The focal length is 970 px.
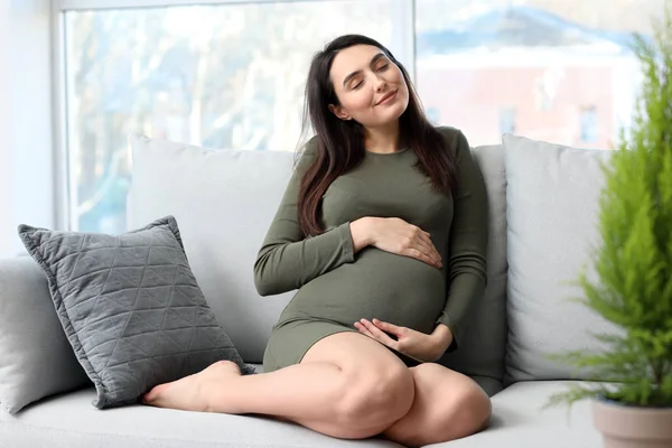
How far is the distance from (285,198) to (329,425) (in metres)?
0.68

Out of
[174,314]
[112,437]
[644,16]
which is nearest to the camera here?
[112,437]

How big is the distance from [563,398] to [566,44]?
2226mm

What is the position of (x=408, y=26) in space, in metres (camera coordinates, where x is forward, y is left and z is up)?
(3.16, -0.24, 0.64)

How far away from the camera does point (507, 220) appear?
91.7 inches

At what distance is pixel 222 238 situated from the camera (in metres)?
2.43

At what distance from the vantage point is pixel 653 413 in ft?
3.18

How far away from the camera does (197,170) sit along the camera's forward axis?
2482 mm

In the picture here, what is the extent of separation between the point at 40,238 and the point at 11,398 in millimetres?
355

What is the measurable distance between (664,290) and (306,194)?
1401mm

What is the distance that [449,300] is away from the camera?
2207 mm

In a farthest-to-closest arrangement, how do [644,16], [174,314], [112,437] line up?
1. [644,16]
2. [174,314]
3. [112,437]

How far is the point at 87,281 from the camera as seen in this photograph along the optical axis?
6.95 ft

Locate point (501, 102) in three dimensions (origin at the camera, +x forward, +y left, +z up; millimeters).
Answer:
(3154, -537, 395)

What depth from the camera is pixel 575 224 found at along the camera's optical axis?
2221 millimetres

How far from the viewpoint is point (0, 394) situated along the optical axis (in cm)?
203

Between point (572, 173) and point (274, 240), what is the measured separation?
71cm

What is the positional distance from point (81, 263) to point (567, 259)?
1090 millimetres

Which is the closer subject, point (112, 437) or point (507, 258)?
point (112, 437)

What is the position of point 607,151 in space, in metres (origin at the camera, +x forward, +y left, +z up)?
(2.34, -0.66, 0.17)

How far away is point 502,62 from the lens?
3133mm

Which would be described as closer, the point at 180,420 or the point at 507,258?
the point at 180,420

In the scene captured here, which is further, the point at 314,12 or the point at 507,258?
the point at 314,12
